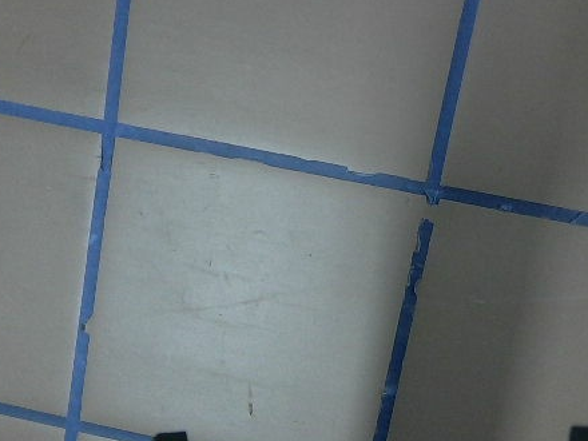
what is distance of the point at [505, 222] to the camera
I need it in cm.

43.8

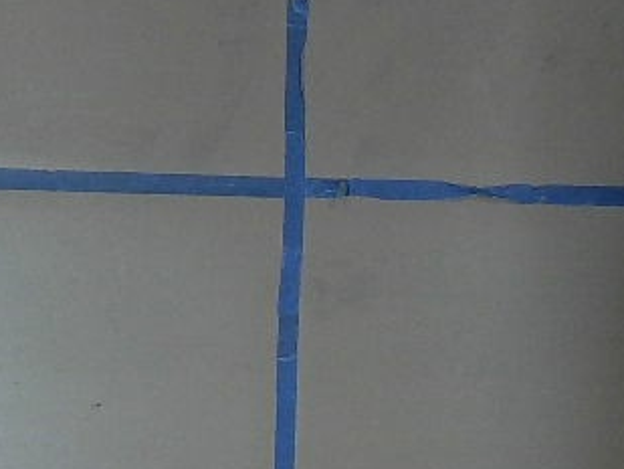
what is distance of the point at [616, 47] to the camera
I need it in cm.

48.3

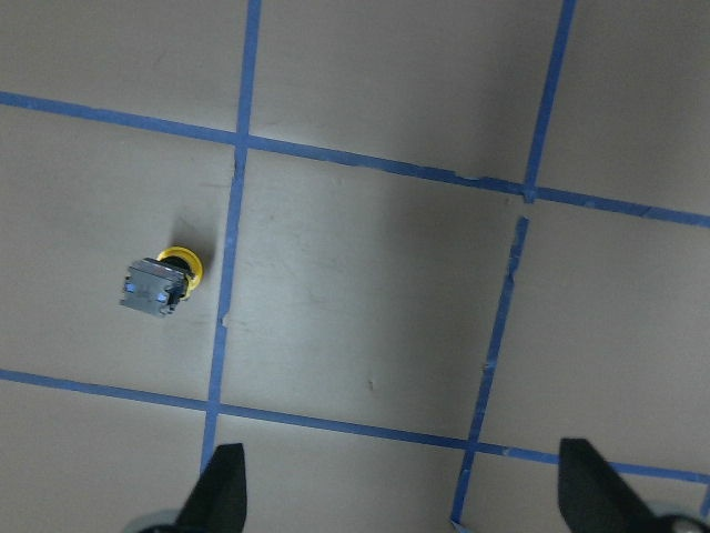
what is distance of the point at [348, 72] to the camera
I need it in cm.

40.9

